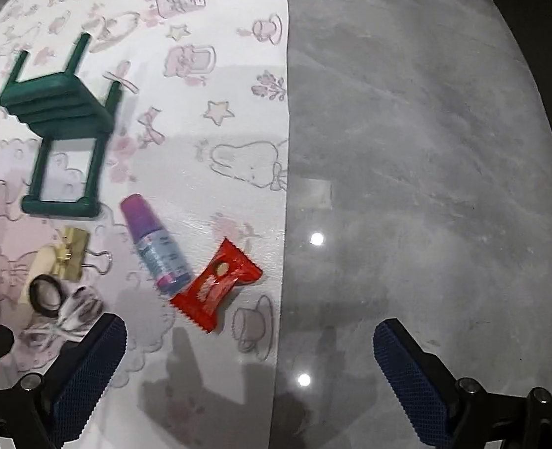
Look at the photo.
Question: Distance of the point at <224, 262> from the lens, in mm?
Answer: 153

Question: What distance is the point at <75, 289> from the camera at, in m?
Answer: 0.15

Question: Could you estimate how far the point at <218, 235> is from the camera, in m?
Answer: 0.17

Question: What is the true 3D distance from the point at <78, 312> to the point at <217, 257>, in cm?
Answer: 10

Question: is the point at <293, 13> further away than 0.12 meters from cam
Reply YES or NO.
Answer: YES

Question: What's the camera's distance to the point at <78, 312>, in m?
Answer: 0.15

